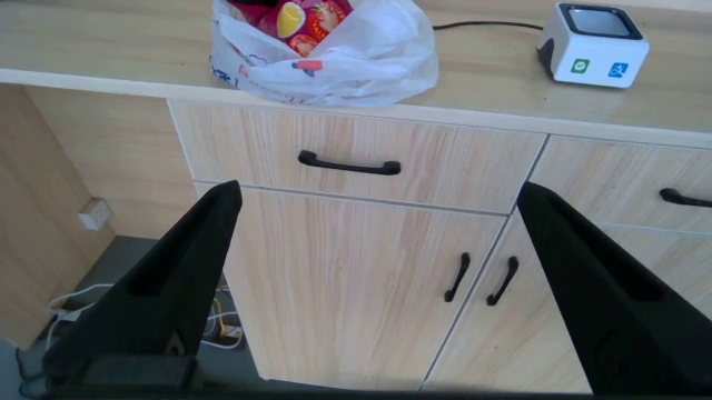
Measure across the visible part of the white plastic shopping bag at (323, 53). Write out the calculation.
Actual size ≈ 24.1 cm
Endpoints: (211, 53), (435, 53)
Size in the image = 435 - 211 = 224 px
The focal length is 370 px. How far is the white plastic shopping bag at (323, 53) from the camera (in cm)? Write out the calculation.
Depth = focal length · actual size / size in the image = 370 · 24.1 / 224 = 39.8 cm
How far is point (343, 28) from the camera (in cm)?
33.0
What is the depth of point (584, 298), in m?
0.10
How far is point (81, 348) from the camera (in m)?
0.07
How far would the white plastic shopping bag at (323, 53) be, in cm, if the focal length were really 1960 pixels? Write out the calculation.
Depth = focal length · actual size / size in the image = 1960 · 24.1 / 224 = 210.9 cm
